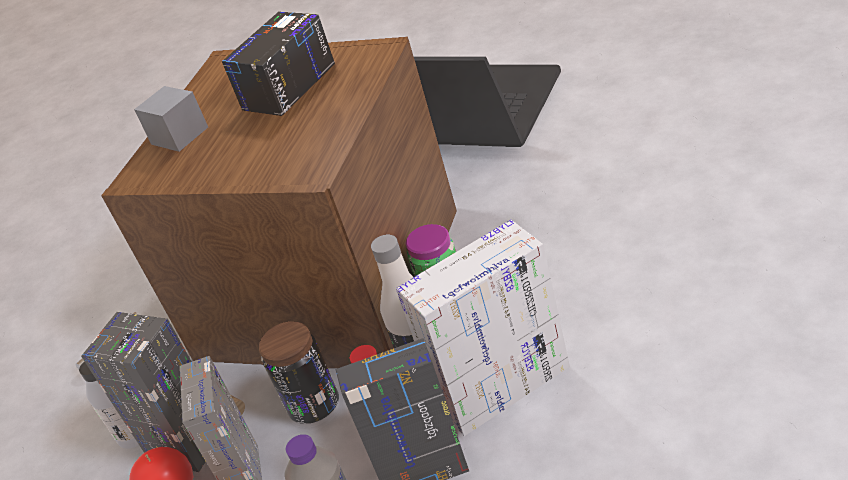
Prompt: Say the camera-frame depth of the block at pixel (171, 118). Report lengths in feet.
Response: It's 4.1 ft away.

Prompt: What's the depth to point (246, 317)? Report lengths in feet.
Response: The depth is 4.3 ft.

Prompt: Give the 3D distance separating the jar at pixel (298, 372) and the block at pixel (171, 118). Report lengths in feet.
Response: Approximately 1.1 ft.

